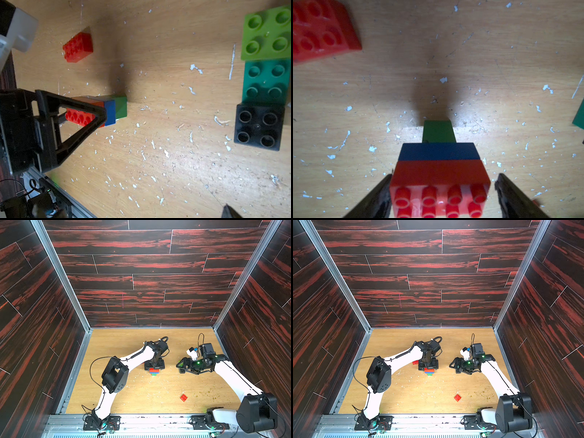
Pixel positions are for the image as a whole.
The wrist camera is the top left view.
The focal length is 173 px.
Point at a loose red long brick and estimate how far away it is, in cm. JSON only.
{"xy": [78, 46], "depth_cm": 30.7}
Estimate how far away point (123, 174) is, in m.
0.312
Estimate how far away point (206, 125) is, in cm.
19.9
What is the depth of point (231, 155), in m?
0.186
